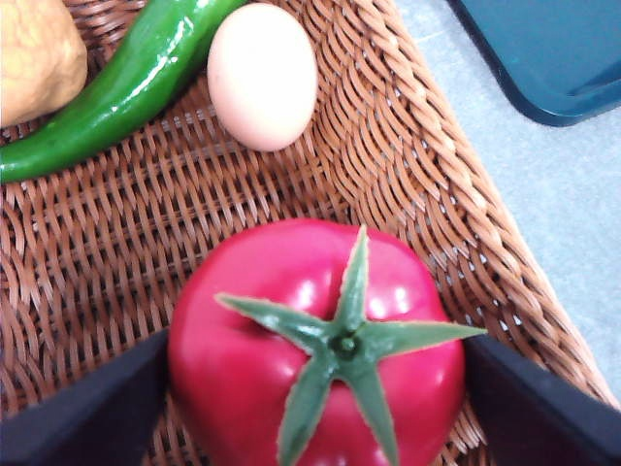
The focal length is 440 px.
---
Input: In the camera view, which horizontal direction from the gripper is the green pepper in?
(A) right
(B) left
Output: (B) left
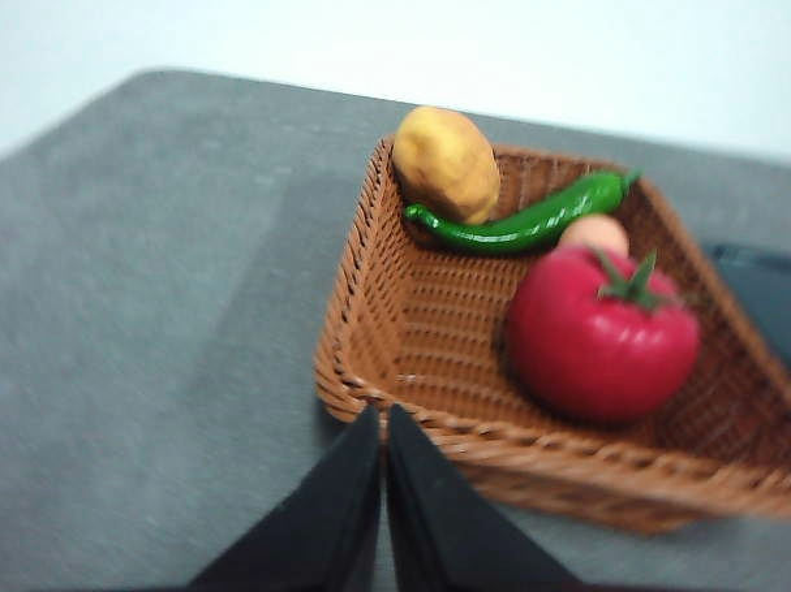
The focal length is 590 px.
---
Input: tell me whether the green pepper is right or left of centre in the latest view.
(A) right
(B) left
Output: (A) right
